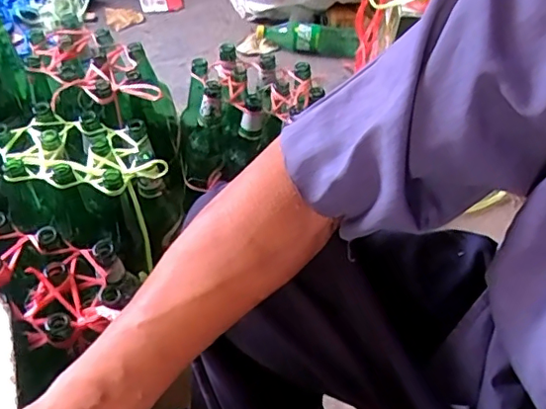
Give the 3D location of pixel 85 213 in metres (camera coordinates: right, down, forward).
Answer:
(-0.268, 0.013, 0.794)

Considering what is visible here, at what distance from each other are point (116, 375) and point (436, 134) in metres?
0.240

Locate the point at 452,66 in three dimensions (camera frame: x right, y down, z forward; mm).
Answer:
(90, -69, 277)

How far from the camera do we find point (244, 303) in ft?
1.205

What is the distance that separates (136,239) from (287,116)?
0.283 metres

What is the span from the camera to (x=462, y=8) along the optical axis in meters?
0.268

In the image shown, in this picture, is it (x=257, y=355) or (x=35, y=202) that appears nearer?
(x=257, y=355)

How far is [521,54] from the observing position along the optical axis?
0.259 metres

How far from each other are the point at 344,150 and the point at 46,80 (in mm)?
714

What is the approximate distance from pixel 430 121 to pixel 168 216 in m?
0.577

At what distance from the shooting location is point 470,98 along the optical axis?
0.901 feet

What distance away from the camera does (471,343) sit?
44.6cm

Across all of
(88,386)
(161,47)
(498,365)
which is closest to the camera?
(88,386)

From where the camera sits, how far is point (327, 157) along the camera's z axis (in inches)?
13.38

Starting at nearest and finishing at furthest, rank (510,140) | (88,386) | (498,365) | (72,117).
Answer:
(510,140) → (88,386) → (498,365) → (72,117)

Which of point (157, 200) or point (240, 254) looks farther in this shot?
point (157, 200)

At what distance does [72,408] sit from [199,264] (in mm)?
117

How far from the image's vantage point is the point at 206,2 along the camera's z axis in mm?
1390

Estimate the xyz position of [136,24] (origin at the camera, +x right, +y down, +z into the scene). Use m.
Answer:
(-0.324, -0.426, 1.312)

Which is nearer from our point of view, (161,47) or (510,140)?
(510,140)

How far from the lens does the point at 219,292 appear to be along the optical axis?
35.2 cm

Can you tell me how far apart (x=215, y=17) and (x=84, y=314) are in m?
0.965

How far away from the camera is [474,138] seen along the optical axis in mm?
293
